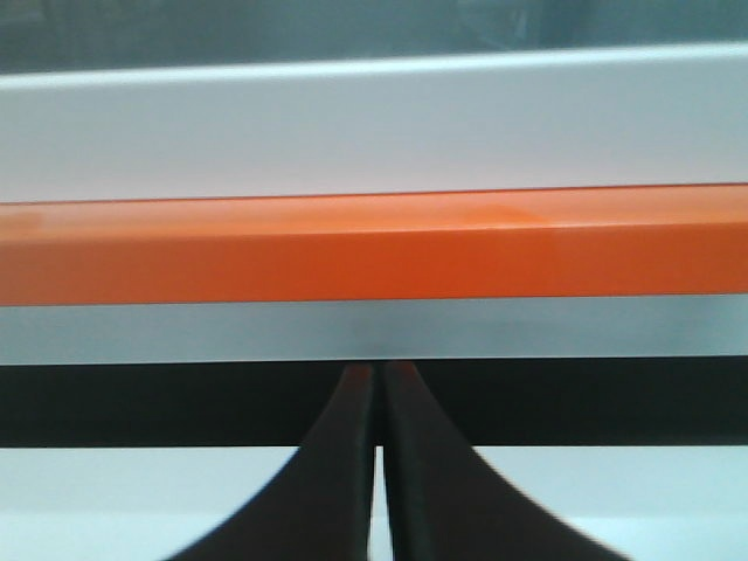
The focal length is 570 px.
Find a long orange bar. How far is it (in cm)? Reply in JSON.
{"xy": [620, 240], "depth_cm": 14.6}
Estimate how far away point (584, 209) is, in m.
0.153
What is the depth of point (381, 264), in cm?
15.3
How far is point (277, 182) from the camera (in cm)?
16.6
